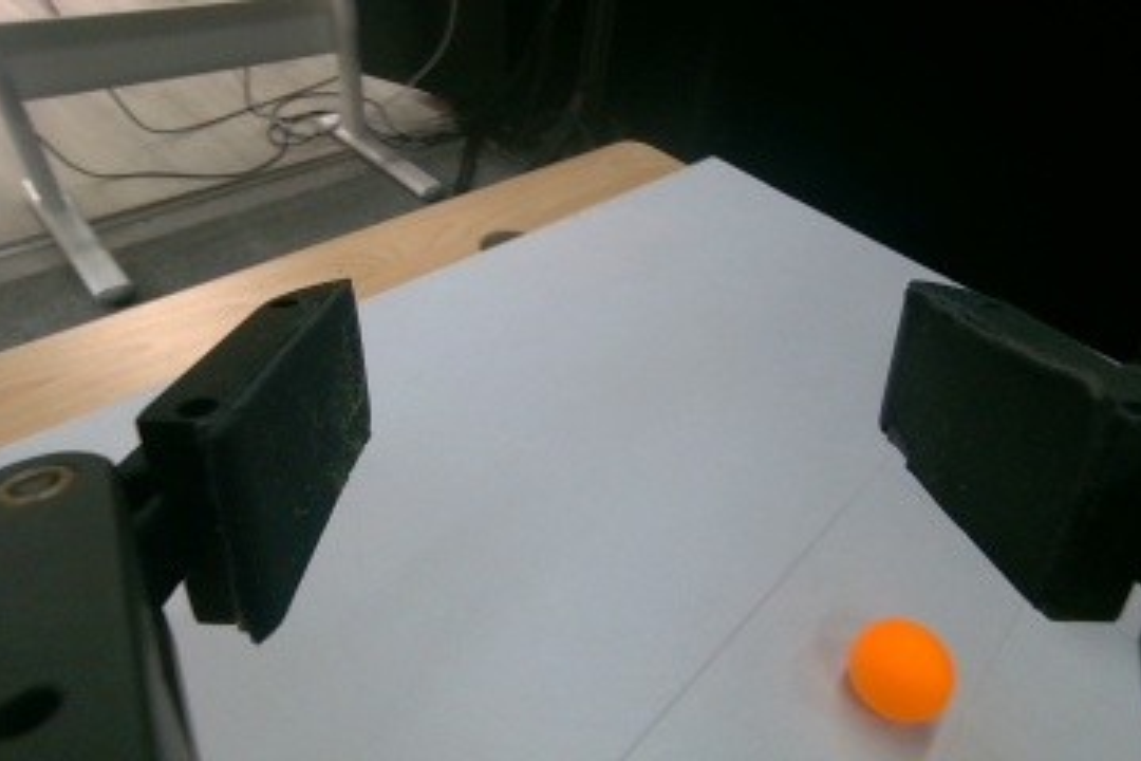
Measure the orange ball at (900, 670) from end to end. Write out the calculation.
True size: about 4.0 cm
Endpoints: (850, 670), (955, 670)
Size in pixels = 955 - 850 = 105 px
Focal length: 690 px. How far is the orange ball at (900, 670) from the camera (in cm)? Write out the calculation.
Distance = focal length * true size / size in pixels = 690 * 4.0 / 105 = 26.3 cm
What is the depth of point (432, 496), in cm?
34.2
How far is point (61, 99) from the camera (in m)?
2.01
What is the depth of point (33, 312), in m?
1.37
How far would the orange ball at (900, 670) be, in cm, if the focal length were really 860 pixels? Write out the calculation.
Distance = focal length * true size / size in pixels = 860 * 4.0 / 105 = 32.8 cm
